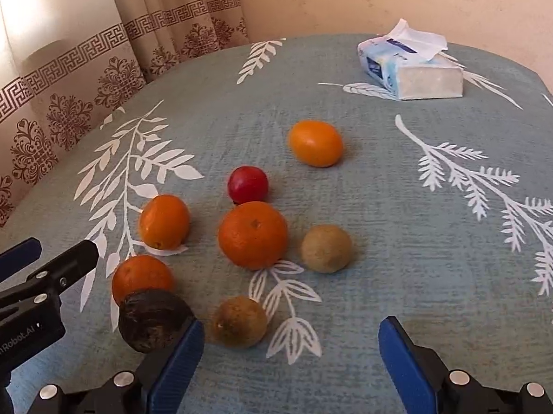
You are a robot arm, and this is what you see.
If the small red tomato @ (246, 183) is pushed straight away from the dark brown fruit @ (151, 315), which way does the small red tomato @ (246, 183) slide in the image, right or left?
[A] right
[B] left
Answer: [A]
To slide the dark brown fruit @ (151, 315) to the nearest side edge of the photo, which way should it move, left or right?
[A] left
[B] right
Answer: [A]
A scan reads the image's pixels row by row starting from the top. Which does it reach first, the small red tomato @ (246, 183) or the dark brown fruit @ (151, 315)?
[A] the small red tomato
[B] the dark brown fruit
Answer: [A]
